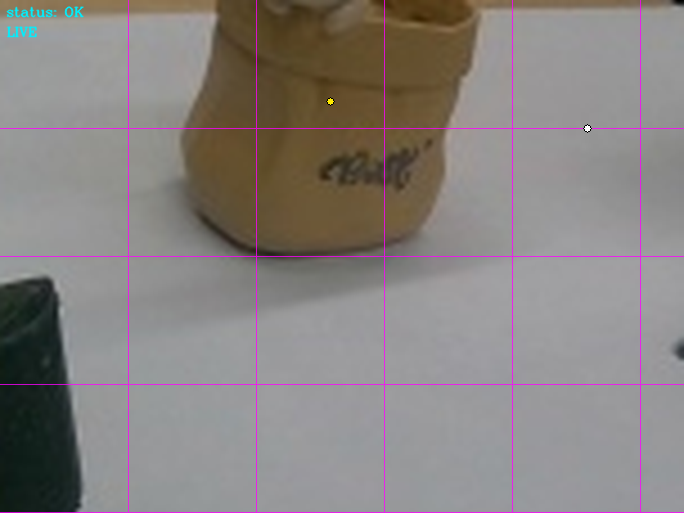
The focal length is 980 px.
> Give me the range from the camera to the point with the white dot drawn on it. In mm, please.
Close to 450 mm.
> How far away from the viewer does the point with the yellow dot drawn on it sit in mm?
279 mm from the camera.
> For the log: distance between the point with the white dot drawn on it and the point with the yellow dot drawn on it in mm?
Roughly 208 mm in a straight line.
